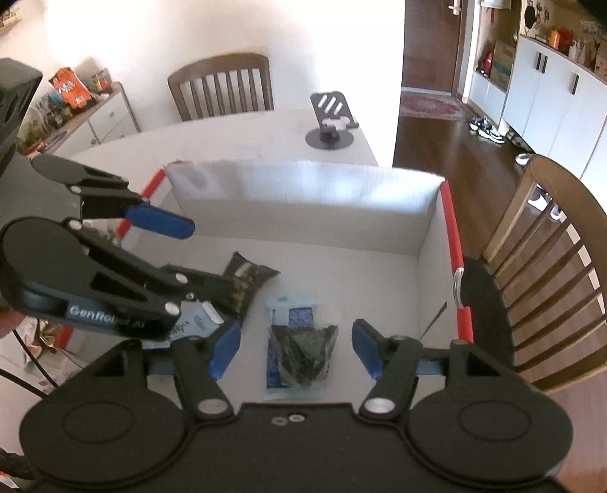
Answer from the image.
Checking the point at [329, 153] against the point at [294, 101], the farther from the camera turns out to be the point at [294, 101].
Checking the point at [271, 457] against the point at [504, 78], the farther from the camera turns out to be the point at [504, 78].
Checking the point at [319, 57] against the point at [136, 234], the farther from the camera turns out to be the point at [319, 57].
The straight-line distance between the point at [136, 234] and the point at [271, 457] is 241 mm.
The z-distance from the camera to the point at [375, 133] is 1224 mm.
